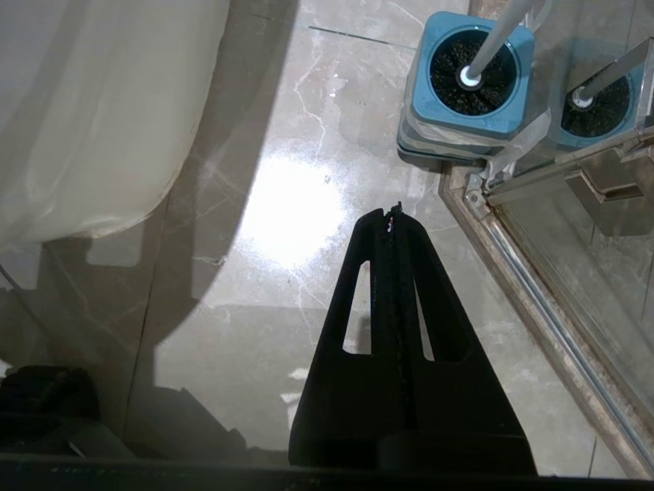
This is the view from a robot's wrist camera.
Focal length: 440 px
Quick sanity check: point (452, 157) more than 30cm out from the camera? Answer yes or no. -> yes
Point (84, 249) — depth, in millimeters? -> around 562mm
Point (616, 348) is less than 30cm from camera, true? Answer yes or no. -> no
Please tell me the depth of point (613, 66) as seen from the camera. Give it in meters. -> around 0.268m
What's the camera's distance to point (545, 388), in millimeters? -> around 533mm
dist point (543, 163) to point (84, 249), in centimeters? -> around 53.3cm
